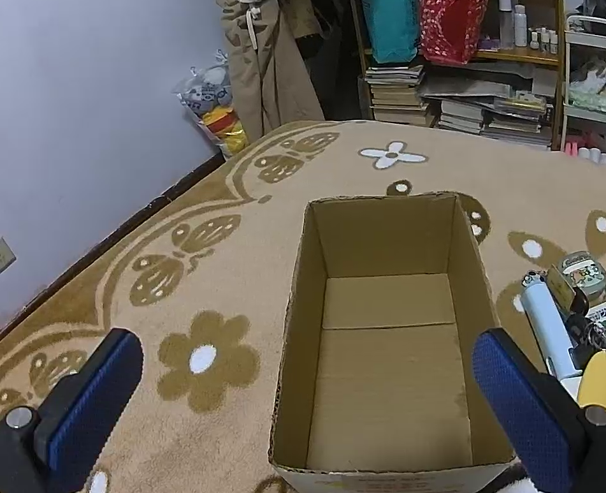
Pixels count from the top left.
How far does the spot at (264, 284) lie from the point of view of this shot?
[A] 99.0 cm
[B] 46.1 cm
B
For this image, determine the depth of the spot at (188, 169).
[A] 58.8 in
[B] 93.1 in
A
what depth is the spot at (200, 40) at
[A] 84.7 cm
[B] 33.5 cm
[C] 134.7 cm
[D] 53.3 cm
C
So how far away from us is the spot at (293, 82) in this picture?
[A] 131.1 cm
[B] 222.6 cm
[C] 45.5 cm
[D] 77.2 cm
A
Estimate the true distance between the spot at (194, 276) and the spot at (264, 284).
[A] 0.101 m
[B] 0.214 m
A
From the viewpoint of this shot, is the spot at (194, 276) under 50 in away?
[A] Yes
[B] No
A
